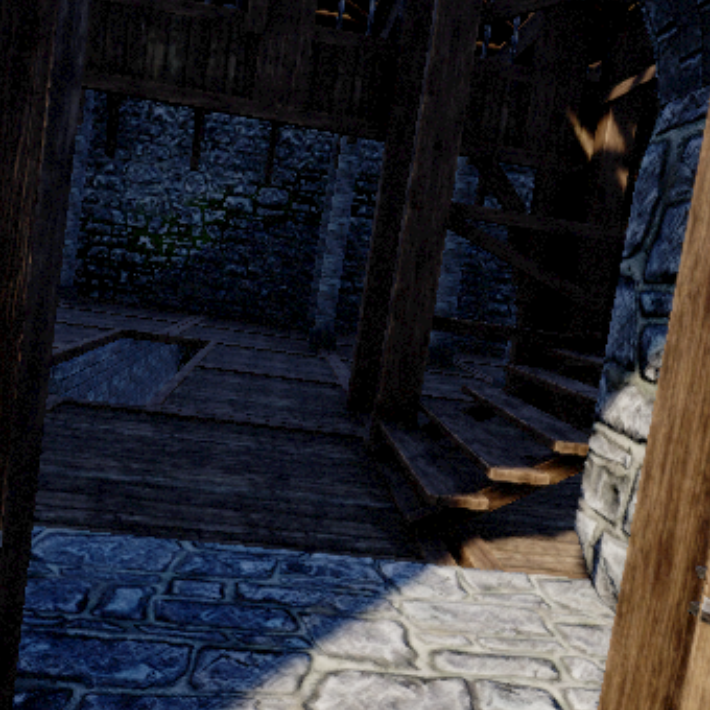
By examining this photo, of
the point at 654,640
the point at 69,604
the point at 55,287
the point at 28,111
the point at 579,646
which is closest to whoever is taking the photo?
the point at 28,111

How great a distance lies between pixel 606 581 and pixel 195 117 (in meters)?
16.9

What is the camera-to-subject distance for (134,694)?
2108 millimetres

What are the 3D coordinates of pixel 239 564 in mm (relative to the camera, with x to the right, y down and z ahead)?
(-536, 966, 3121)

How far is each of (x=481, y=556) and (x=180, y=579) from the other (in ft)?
5.38

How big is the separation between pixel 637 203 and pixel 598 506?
1.57 meters

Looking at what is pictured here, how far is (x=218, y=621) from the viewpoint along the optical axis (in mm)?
2604

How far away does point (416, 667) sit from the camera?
249 centimetres

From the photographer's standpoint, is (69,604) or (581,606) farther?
(581,606)

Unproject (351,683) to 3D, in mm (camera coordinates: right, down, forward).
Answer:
(-10, 1128, 2328)

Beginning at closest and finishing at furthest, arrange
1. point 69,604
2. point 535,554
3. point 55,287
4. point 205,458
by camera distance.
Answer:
1. point 55,287
2. point 69,604
3. point 535,554
4. point 205,458

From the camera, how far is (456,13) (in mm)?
5164

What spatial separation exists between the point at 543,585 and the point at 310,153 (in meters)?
16.9

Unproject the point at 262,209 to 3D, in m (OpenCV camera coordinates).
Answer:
(-2.62, -4.12, 18.77)

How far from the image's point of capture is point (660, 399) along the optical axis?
6.28 ft

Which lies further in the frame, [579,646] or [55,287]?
[579,646]

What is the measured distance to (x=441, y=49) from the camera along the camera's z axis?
5186 mm

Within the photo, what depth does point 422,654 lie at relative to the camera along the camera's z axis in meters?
2.58

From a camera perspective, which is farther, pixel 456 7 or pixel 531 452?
pixel 531 452

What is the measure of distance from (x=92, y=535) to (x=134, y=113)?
681 inches

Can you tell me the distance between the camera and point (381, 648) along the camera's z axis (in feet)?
8.47

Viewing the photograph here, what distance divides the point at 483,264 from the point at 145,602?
57.7 feet

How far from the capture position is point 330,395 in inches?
327
